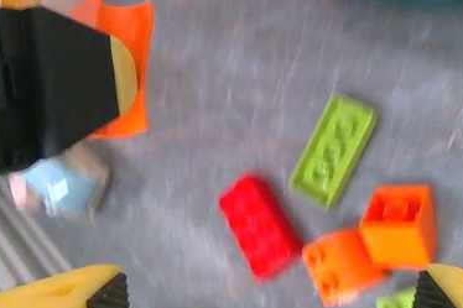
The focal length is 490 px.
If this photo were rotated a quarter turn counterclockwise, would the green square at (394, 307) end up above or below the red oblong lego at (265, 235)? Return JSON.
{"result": "above"}
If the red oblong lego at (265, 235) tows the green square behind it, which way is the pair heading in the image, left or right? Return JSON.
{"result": "left"}
